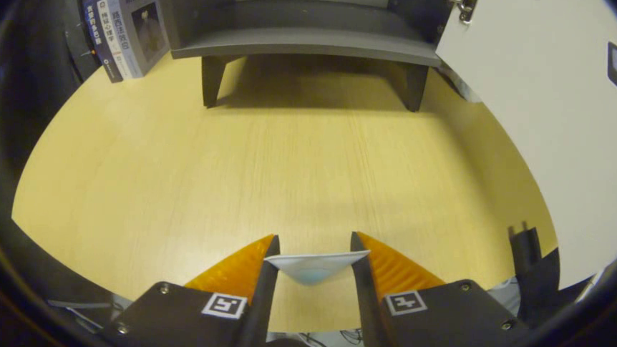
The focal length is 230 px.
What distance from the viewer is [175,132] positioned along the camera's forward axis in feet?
1.001

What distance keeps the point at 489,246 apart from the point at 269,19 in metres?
0.482

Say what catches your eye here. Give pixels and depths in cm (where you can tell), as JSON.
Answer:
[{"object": "open cabinet door", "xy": [540, 119]}, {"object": "books", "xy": [129, 31]}, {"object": "bench", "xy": [255, 169], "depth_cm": 27.5}]

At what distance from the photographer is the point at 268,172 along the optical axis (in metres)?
0.273

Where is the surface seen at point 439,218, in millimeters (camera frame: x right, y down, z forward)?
(152, 65, 242)

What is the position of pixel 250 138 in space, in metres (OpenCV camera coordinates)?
(-0.077, -0.052, 0.300)

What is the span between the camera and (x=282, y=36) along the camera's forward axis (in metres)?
0.242

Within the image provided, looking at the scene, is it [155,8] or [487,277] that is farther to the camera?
[155,8]

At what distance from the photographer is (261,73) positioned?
0.379 meters

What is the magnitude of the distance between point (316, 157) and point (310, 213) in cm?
8.2

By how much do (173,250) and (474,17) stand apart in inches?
18.09

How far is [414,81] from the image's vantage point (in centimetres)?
30.6

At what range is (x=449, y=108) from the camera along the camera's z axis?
34.3 centimetres

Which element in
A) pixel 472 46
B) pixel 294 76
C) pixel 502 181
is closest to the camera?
pixel 472 46

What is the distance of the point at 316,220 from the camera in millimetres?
243

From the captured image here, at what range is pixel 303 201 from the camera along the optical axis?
25.5 centimetres

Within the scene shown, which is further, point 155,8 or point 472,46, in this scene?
point 155,8

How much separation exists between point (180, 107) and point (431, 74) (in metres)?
0.491
